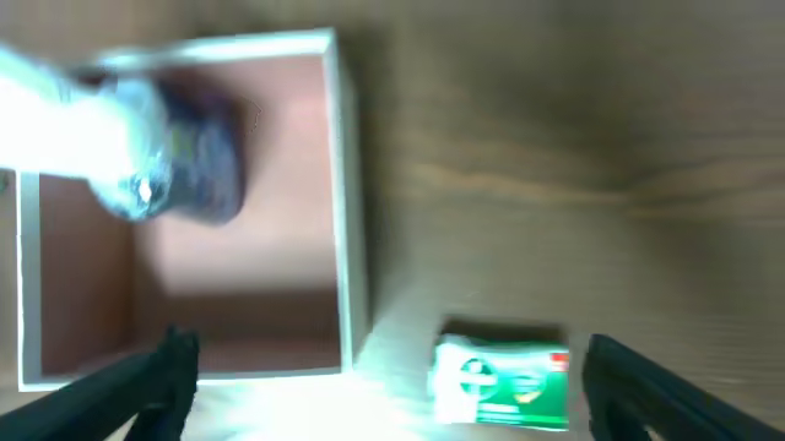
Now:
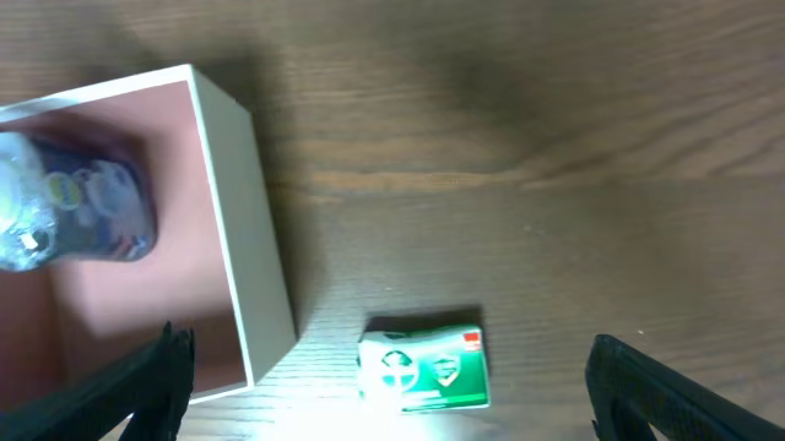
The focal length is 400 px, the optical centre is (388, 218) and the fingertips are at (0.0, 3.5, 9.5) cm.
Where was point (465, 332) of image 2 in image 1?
[553, 351]
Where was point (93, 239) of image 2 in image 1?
[192, 198]
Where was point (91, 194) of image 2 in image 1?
[200, 153]
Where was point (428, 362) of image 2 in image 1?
[508, 376]
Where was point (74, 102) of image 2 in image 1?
[203, 59]
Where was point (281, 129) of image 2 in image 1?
[384, 115]
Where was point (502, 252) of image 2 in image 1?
[594, 275]
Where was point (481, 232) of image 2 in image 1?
[575, 250]
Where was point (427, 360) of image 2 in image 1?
[508, 374]
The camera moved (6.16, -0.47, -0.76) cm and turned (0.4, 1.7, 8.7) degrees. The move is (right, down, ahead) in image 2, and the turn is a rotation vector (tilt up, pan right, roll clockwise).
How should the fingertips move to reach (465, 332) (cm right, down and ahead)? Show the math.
Match in image 1: (553, 351)
Lens distortion: small
With the camera's turn undone = (553, 351) rotated by (-0.4, -1.7, -8.7) degrees = (558, 327)
Disparity in x = 558 - 465 = 93 px
Pixels from centre = 558 - 388 = 170 px
Depth = (focal length * move right - pixels from centre * move ahead) / disparity = (400 * 6.16 - 170 * (-0.76)) / 93 = (2464 - (-129.2)) / 93 = 2593.2 / 93 = 27.9 cm
Right of the camera = (x - centre x) * depth / focal length = (465 - 388) * 27.9 / 400 = 5.4 cm
Down from the camera = (y - centre y) * depth / focal length = (332 - 218) * 27.9 / 400 = 8.0 cm
From the fingertips = (right, down, depth) - fingertips = (5.4, 8.0, 27.9) - (0.0, 3.5, 9.5) = (5.4, 4.5, 18.4) cm
Between the fingers? no
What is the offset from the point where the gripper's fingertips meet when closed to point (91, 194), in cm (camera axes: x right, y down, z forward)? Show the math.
Match in image 1: (200, 153)
Lens distortion: small
With the camera's turn undone = (200, 153) rotated by (-0.4, -1.7, -8.7) degrees = (178, 185)
Disparity in x = 178 - 91 = 87 px
Pixels from centre = 178 - 388 = -210 px
Depth = (focal length * move right - pixels from centre * move ahead) / disparity = (400 * 6.16 - (-210) * (-0.76)) / 87 = (2464 - 159.6) / 87 = 2304.4 / 87 = 26.5 cm
Right of the camera: about -20.0 cm
Down from the camera: about -1.7 cm
From the fingertips = (right, down, depth) - fingertips = (-20.0, -1.7, 26.5) - (0.0, 3.5, 9.5) = (-20.0, -5.2, 17.0) cm
Between the fingers? no
